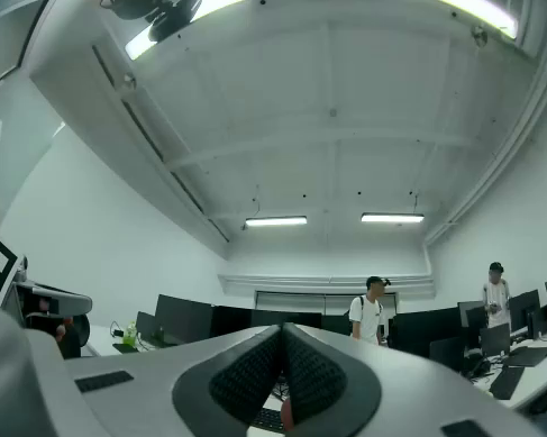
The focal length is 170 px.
Q1. Would you say the spot at pixel (367, 184) is behind the spot at pixel (279, 236), depth-wise, from the camera's view?
A1. no

Q2. the depth at the spot at pixel (152, 125)? Answer in m.
A2. 2.45 meters

Q3. Next: the spot at pixel (281, 162) or the spot at pixel (295, 205), which is closer to the camera?
A3. the spot at pixel (281, 162)

Q4. So how far is the spot at pixel (279, 236) from the spot at pixel (295, 205)? Answer in m.
A4. 1.25 meters

Q5. Given the spot at pixel (334, 193) and the spot at pixel (377, 174), return the one closer to the camera.
A5. the spot at pixel (377, 174)

Q6. Judging from the image, how far is the spot at pixel (152, 125) from the spot at pixel (281, 162)? Answer in m.
A6. 2.34 meters

Q7. Give me the direct distance from the spot at pixel (334, 193) to the spot at pixel (367, 184). Answer in m.
A7. 0.67 meters

